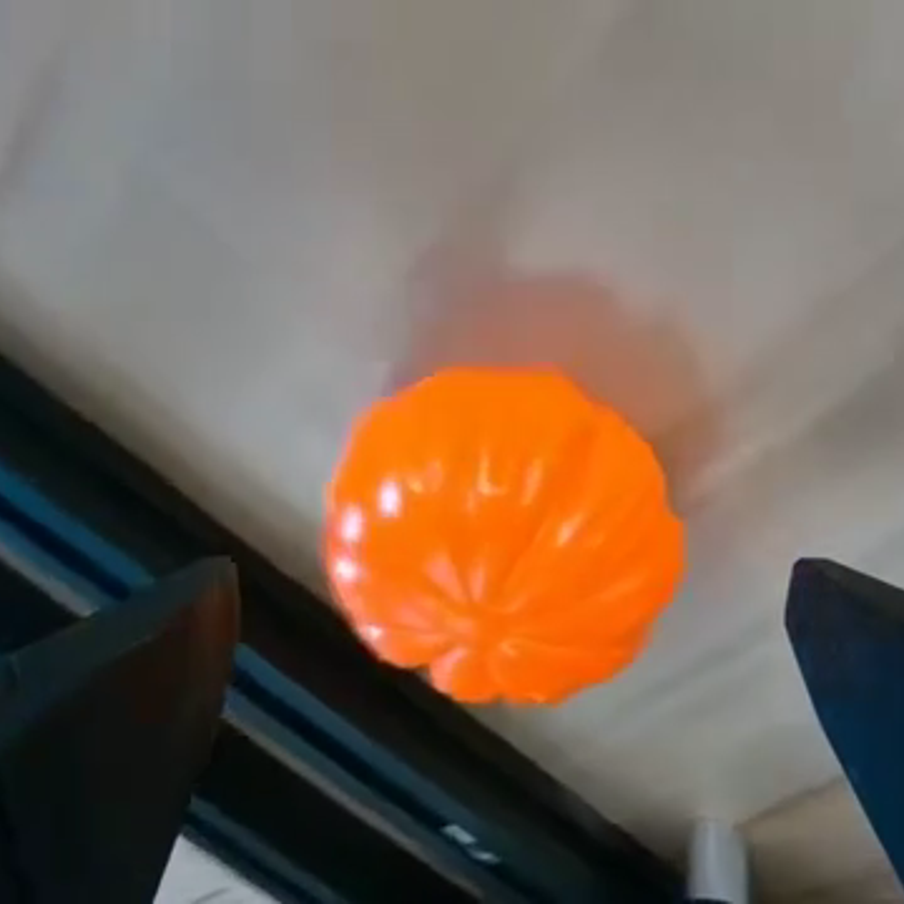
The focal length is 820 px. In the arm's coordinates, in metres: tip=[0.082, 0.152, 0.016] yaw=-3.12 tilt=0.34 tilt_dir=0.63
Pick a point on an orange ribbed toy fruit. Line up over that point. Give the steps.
Orange ribbed toy fruit: pixel (503, 566)
Spot straight below the gripper: (533, 601)
Error right in the picture ≈ -0.003 m
Error up in the picture ≈ 0.010 m
Picture right, in the arm's axes = (cos(yaw), sin(yaw)) = (cos(-3.12), sin(-3.12)) = (-1.000, -0.022)
Picture up, in the arm's axes = (-sin(yaw), cos(yaw)) = (0.022, -1.000)
Move = error right × picture right + error up × picture up = -0.003 × (-1.000, -0.022) + 0.010 × (0.022, -1.000) = (0.003, -0.010) m
New position = tip + move = (0.082, 0.152) + (0.003, -0.010) = (0.085, 0.142) m
Length of the move = √(0.003² + (-0.010)²) = 0.010 m
Lined up before moving (within 0.02 m)? 0.010 < 0.02, so yes
